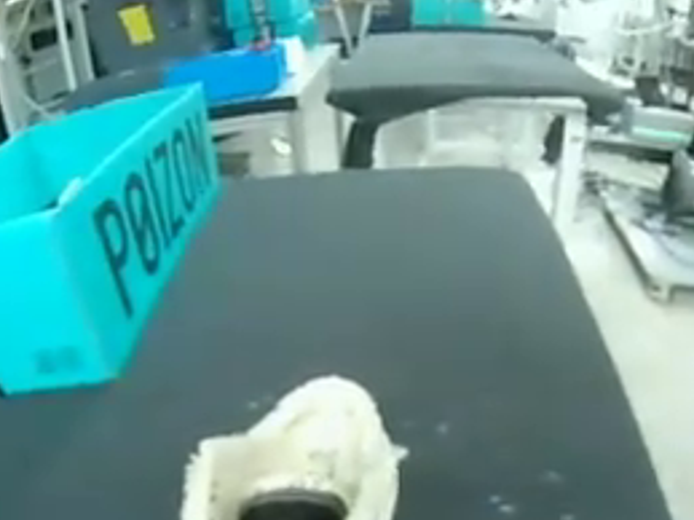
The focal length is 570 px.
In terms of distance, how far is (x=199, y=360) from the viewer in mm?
447

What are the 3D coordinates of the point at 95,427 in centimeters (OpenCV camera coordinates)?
(-19.7, 11.6, 39.4)

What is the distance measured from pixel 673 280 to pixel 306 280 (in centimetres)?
158.4

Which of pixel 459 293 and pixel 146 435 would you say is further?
pixel 459 293

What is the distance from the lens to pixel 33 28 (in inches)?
134.60

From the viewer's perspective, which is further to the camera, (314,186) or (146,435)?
(314,186)

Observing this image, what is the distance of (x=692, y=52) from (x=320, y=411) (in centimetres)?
397.1

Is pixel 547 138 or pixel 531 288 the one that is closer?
pixel 531 288

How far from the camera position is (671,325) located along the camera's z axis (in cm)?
158.3

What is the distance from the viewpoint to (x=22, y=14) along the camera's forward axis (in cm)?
330.8

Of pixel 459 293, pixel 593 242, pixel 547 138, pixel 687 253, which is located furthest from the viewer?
pixel 593 242

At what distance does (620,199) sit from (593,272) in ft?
1.853

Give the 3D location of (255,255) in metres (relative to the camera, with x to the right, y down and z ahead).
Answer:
(-0.094, -0.007, 0.589)

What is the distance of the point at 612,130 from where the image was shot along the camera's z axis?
2915 mm

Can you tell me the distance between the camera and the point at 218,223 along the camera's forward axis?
0.674 metres

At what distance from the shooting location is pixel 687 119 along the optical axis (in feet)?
9.062

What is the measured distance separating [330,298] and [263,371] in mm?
103

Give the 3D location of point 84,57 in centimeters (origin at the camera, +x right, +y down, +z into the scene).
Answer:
(-184.9, -154.8, 357.0)

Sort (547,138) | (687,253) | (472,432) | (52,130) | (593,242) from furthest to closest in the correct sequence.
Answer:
(593,242)
(687,253)
(547,138)
(52,130)
(472,432)

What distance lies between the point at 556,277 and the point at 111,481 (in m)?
0.417

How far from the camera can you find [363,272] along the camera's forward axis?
0.539m

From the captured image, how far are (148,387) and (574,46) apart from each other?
184.50 inches

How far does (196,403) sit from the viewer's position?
40.2 cm
